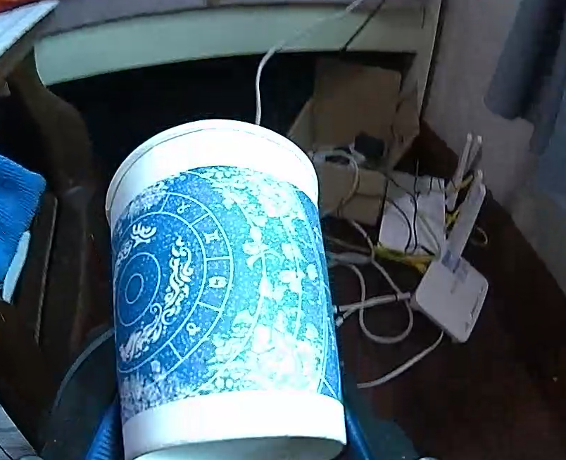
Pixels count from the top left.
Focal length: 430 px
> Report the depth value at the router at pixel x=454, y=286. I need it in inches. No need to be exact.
26 inches
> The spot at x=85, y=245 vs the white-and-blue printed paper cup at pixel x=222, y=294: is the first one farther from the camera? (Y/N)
Y
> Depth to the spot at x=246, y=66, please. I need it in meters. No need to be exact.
1.01 meters
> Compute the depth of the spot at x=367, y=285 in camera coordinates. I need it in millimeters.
698 millimeters
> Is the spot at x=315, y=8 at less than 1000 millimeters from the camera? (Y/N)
Y
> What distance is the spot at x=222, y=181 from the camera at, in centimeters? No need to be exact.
11 centimeters
